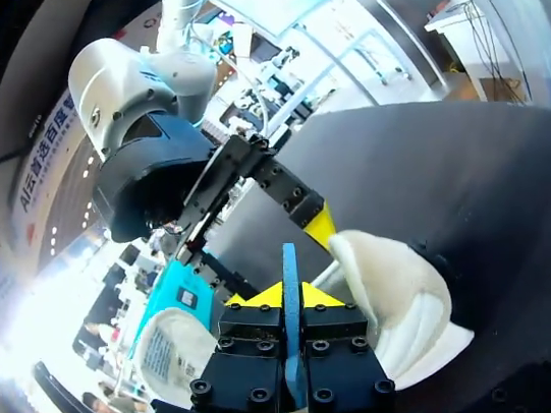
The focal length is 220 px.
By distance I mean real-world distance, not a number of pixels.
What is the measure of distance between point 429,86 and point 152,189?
7.147 feet

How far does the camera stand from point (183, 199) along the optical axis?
152mm

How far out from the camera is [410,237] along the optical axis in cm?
18.5

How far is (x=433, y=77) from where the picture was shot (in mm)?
1257

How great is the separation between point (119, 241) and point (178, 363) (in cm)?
8.8

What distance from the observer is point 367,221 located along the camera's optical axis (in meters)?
0.26

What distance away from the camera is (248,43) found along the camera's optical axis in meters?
4.07

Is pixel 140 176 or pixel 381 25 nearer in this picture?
pixel 140 176

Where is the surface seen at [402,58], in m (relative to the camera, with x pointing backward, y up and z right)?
(-1.355, 1.354, 1.126)

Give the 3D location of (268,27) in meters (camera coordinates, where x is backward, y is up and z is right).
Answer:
(-1.008, 1.117, -0.074)

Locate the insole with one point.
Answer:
(290, 269)

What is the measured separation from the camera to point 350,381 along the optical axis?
0.149 ft

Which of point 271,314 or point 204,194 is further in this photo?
point 204,194

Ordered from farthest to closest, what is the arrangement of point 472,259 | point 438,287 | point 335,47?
point 335,47, point 472,259, point 438,287

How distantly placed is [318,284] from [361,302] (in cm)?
6.5

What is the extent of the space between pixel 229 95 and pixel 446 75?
4.19 m

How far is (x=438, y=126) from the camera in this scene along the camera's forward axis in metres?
0.22

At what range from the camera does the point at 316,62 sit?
3121 millimetres
